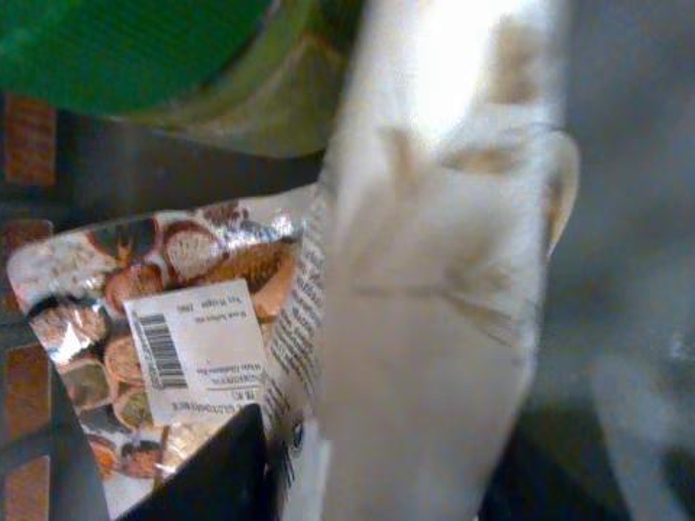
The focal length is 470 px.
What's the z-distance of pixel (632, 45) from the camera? 0.098 m
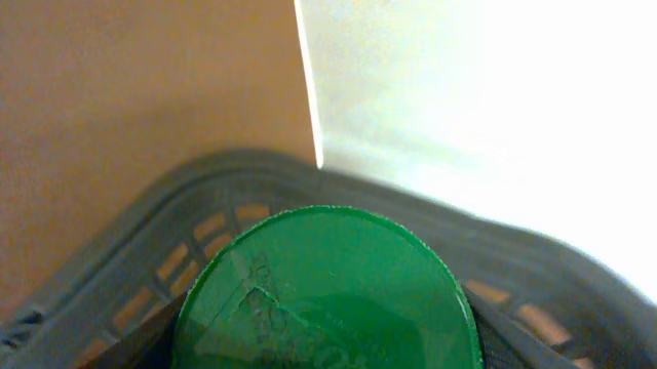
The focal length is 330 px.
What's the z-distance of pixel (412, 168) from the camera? 0.519 m
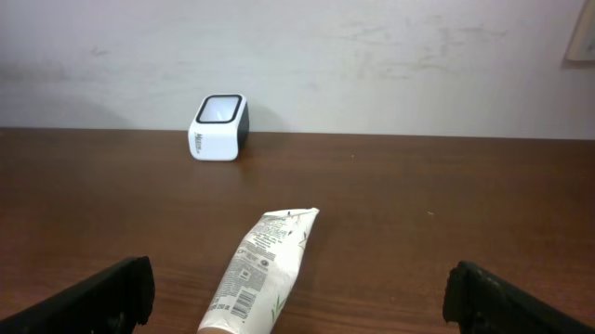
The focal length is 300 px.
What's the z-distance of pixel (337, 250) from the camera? 0.340 m
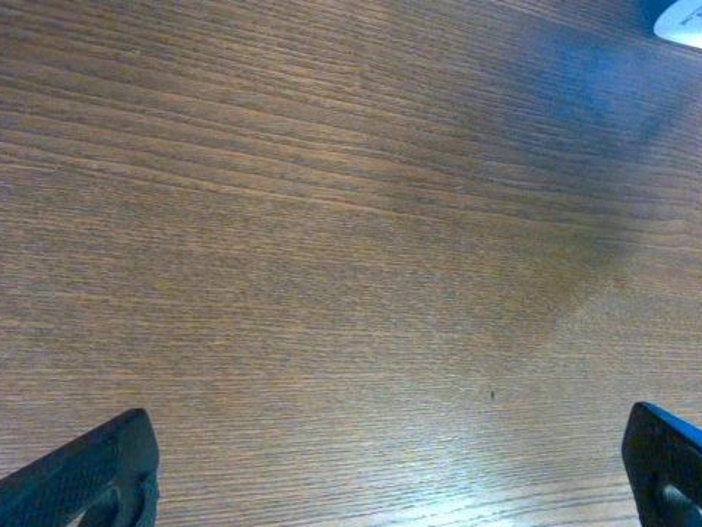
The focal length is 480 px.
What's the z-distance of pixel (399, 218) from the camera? 0.215 m
